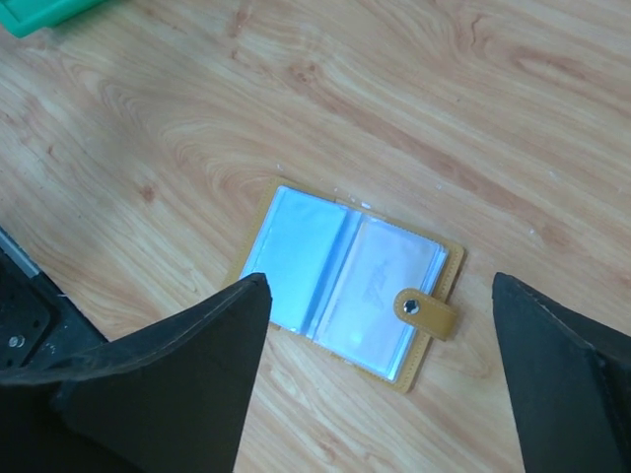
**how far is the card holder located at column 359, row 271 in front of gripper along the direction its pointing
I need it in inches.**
3.3 inches

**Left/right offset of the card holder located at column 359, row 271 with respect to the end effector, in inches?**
left by 0.3 inches

